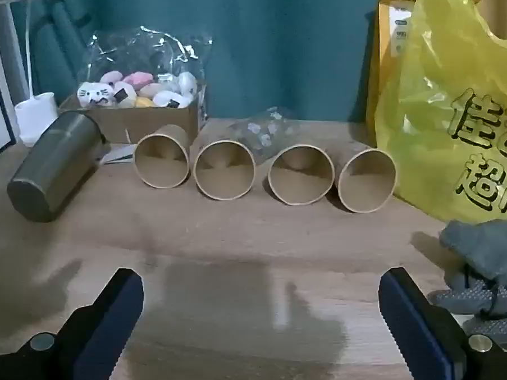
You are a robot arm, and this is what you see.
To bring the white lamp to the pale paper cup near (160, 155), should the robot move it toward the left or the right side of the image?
right
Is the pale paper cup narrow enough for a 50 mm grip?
nope
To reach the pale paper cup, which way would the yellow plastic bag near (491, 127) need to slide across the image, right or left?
left
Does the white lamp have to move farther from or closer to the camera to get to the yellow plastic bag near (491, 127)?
closer
